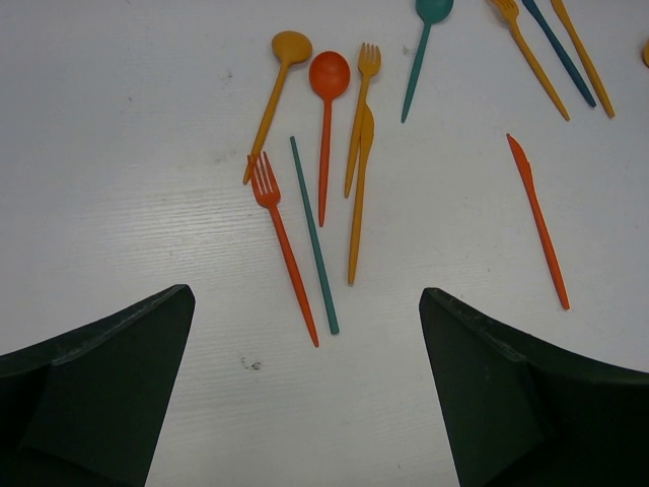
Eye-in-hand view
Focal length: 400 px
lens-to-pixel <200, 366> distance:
32 cm.
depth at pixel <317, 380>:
33 cm.
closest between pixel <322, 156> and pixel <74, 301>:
Pixel <74, 301>.
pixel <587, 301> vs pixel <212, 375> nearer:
Pixel <212, 375>.
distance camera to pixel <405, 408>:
33 cm.
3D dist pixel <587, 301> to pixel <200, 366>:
37 cm.
